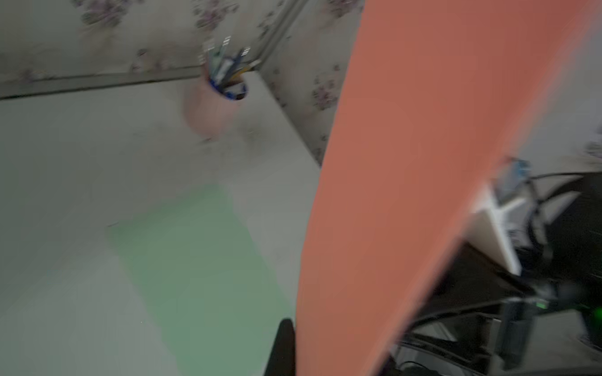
Is point (x=141, y=49) more remote from the camera than point (x=153, y=240)? (yes/no) yes
Determine whether point (x=213, y=248) is located at a distance greater than 40 inches from the camera. (yes/no) no
So how far away from us is point (x=579, y=171) in this picture in inches? Leave out the unit. 22.3
How much more depth does point (x=144, y=99) have than point (x=123, y=204) in inches? Leave out the unit. 4.0
What is the true 3D distance from point (x=153, y=240) to point (x=144, y=99) in inches? Leave out the unit. 10.7
From the camera, how far is point (x=140, y=34) in inches? Leave out the unit. 22.0
Say how far point (x=140, y=34) is from point (x=213, y=248). Measure in inches. Leave out the unit. 16.1
Distance between point (x=123, y=204) and point (x=141, y=49) please
Measure in inches. Leave out the unit. 12.2
